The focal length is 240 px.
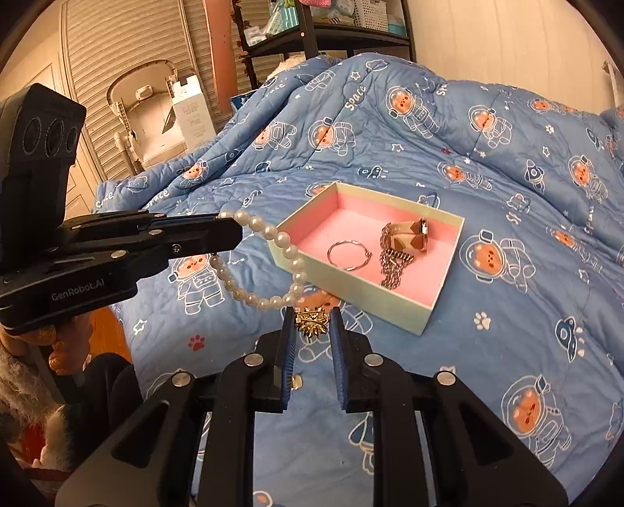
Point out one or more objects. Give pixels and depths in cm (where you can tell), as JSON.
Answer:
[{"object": "pearl bracelet", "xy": [269, 269]}, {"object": "spiky gold brooch", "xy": [311, 321], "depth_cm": 12.0}, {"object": "quilt", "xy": [488, 129], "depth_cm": 33.7}]

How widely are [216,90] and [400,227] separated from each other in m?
0.882

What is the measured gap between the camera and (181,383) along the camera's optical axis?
0.202 feet

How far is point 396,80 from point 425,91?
2.88 inches

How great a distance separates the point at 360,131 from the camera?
0.470 metres

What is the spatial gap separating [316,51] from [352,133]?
1.514 feet

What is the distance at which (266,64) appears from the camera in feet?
4.852

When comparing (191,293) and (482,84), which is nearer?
(191,293)

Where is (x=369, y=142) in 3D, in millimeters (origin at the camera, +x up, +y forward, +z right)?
(236, 472, 126)

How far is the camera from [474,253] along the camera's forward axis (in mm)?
253

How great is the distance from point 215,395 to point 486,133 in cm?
55.1

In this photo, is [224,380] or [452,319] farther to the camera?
[452,319]

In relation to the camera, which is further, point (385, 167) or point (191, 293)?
point (385, 167)

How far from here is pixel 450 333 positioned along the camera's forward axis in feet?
0.635

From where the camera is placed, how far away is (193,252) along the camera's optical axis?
0.111 meters

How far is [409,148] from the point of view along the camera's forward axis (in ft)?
1.477

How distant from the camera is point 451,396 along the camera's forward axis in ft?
0.178

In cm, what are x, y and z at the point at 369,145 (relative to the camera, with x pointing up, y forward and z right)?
(22.9, 47.2, 12.5)
